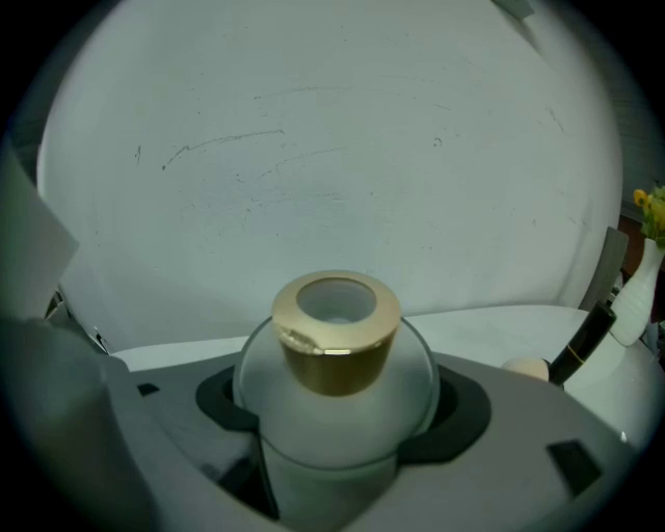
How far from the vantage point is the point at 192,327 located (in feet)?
0.61

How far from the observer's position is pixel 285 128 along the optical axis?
0.350 ft

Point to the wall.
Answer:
(333,155)
